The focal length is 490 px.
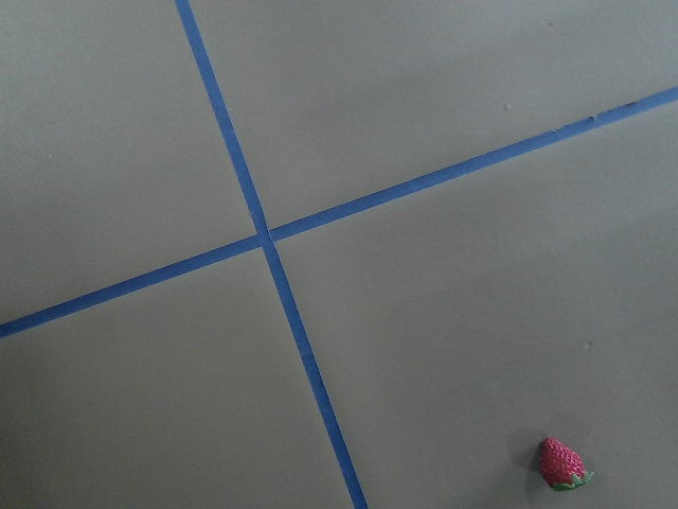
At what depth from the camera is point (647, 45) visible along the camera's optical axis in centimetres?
37.8

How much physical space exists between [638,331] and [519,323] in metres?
0.09

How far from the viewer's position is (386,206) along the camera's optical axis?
0.38 meters

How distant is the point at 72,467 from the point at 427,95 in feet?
1.29

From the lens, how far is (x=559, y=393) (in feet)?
1.24

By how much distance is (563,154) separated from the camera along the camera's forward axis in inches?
14.85

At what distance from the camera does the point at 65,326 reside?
1.232 ft

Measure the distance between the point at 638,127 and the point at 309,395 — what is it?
1.065 feet

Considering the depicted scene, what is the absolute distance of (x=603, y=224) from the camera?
1.237ft

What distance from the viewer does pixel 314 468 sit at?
0.38 meters

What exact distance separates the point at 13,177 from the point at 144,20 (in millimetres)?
157

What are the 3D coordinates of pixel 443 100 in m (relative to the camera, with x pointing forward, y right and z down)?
(0.377, 0.079, -0.120)

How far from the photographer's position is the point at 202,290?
37.6cm

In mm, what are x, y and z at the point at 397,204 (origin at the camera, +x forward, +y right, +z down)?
(377, 44, -41)

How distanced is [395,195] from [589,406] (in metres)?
0.22

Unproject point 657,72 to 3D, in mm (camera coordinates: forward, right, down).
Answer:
(378, 245, -142)

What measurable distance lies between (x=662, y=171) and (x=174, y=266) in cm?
38.1

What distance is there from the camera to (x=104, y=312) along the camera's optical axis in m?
0.38
